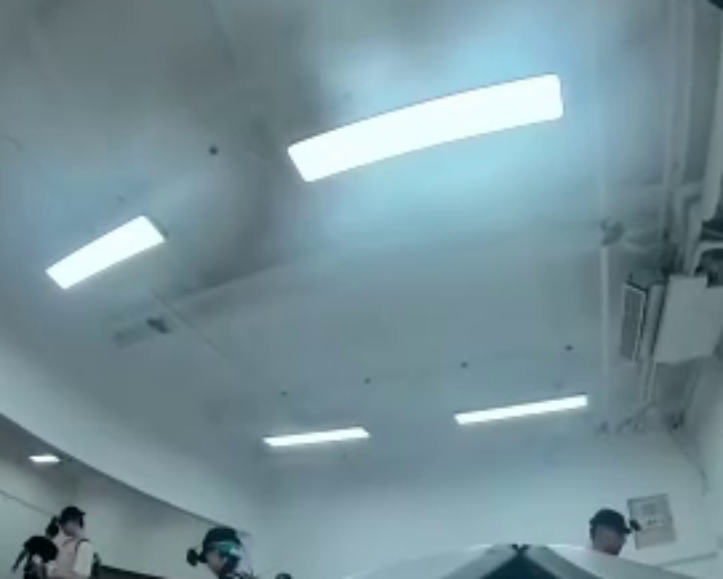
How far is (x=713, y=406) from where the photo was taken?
271.0cm

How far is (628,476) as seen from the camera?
3.575 metres

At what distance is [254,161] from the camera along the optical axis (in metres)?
2.959

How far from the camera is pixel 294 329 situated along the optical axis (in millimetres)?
4051

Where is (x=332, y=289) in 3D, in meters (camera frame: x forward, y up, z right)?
(3.446, 0.001, -0.239)

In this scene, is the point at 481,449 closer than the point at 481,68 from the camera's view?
No

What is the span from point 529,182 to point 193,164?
2.387 metres

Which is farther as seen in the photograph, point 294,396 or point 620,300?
point 294,396

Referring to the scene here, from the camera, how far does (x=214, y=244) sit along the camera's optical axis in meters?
3.556

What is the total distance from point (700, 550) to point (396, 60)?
5.303 meters

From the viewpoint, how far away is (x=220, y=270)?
3.755m

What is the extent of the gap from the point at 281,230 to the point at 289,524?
4.192 m

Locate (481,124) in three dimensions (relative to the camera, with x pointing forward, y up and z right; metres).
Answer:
(1.608, 0.706, 0.456)

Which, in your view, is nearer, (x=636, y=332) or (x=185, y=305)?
(x=636, y=332)

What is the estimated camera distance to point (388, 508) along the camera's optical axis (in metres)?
4.830

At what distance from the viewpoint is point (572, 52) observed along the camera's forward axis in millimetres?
1952

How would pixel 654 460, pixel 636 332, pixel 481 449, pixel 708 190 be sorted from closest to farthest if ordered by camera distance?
pixel 708 190 → pixel 636 332 → pixel 654 460 → pixel 481 449

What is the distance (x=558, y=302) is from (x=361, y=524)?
383.3 cm

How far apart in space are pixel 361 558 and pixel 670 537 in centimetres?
379.5

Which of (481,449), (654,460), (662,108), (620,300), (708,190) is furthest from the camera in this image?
(481,449)

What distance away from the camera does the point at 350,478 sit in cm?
533.6

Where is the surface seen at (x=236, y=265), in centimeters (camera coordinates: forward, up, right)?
(367.1, 21.0, -107.1)

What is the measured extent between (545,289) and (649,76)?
1.824 metres
